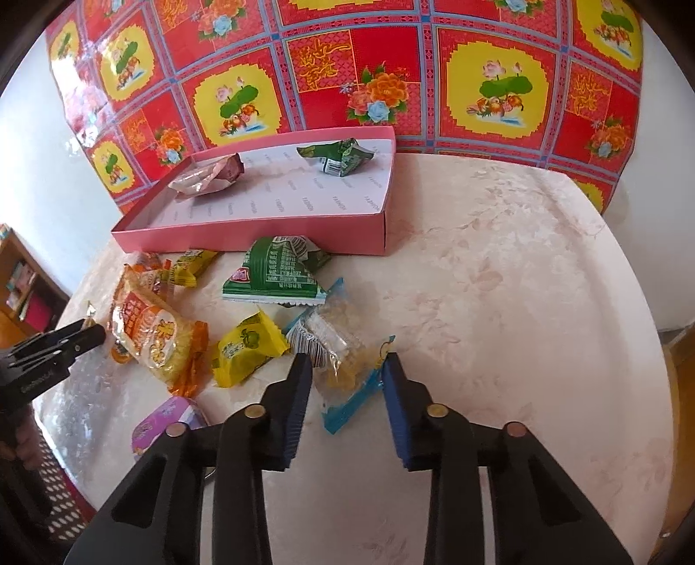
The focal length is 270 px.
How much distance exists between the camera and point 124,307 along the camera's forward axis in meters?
0.12

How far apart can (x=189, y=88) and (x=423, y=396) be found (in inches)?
14.85

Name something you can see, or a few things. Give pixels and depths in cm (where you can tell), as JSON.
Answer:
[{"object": "clear blue-edged packet", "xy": [350, 383]}, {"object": "box", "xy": [261, 228], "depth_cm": 15.9}, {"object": "round table", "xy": [500, 261], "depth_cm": 15.3}, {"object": "yellow packet", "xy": [246, 348], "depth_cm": 12.5}, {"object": "green packet", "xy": [278, 272], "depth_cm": 12.5}]

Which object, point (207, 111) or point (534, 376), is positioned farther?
point (207, 111)

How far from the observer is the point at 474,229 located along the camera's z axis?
174mm

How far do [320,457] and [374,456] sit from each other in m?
0.02

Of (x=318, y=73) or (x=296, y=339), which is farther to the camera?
(x=318, y=73)

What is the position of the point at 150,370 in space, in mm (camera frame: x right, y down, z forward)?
(-112, 45, 116)

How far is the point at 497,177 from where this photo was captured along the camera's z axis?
21.1 cm

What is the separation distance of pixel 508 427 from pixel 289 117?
1.054 ft

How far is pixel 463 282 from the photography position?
149 mm

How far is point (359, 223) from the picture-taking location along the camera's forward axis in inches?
5.74

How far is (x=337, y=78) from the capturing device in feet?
0.68

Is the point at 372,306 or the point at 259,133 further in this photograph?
the point at 259,133

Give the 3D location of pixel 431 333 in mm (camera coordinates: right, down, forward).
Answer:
(43, 22, 134)

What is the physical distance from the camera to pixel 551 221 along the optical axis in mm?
165

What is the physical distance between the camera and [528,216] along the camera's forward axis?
172 millimetres

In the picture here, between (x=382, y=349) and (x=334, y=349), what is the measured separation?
27 millimetres
